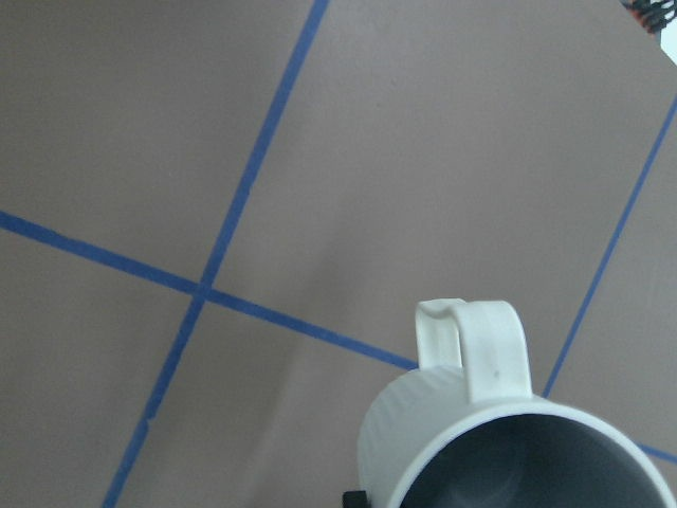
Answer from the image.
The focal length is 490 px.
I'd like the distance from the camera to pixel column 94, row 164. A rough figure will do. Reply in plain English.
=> That's 0.32 meters.
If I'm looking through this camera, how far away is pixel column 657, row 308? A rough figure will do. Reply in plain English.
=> The depth is 0.60 meters.
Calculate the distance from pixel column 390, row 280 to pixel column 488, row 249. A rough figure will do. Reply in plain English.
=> 0.11 meters
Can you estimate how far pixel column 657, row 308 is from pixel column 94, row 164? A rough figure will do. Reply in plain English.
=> About 0.63 meters, straight-line.
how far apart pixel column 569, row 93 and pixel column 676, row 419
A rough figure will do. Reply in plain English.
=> My estimate is 0.48 meters.
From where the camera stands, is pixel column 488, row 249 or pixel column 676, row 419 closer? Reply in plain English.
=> Pixel column 488, row 249 is nearer.
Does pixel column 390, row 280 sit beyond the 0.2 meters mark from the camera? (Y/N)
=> Y.
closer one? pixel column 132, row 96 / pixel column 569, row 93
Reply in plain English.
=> Going with pixel column 132, row 96.
